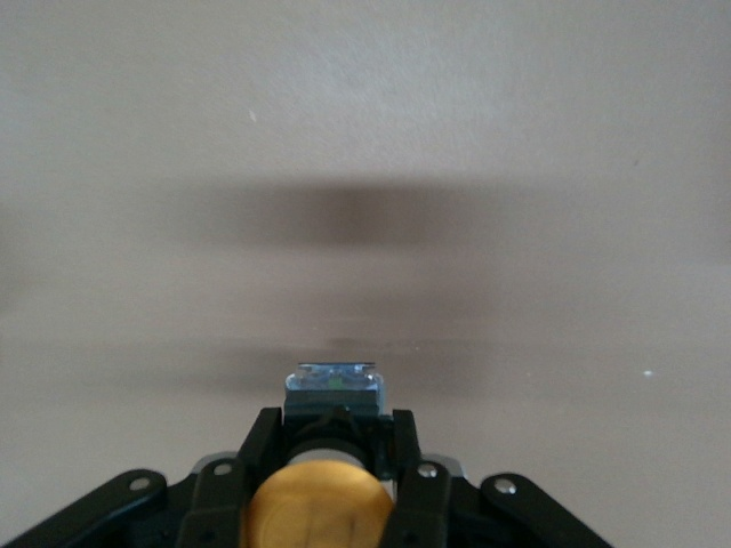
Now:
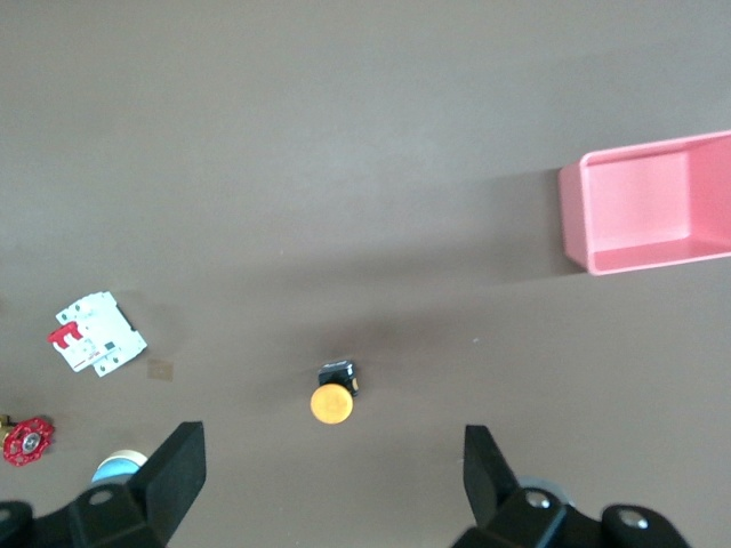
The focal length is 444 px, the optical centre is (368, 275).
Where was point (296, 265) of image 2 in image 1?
[285, 145]
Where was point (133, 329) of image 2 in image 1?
out of view
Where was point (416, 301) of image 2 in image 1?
[545, 270]
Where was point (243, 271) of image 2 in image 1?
[160, 142]
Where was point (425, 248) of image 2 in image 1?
[597, 148]
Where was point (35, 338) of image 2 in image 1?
out of view
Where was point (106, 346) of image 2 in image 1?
out of view
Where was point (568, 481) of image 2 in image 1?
out of view
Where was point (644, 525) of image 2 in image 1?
on the gripper
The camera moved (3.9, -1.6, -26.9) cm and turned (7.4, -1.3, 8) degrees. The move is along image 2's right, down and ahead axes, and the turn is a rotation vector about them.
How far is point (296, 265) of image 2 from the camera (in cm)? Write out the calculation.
Match in image 1: (285, 145)
Lens distortion: small
Corrected for the turn = (285, 145) rotated by (-7.4, 1.3, -8) degrees = (285, 217)
Disparity in y = 217 − 265 = -48 px
Pixels from centre = 217 − 275 = -58 px
Depth = (focal length × move down − pixels from centre × move ahead) / disparity = (444 × (-1.6) − (-58) × (-26.9)) / (-48) = (-710.4 − 1560.2) / (-48) = -2270.6 / (-48) = 47.3 cm
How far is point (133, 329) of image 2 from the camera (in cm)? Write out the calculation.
Match in image 1: out of view, so can't triangulate
Depth by eye ≈ 48.9 cm
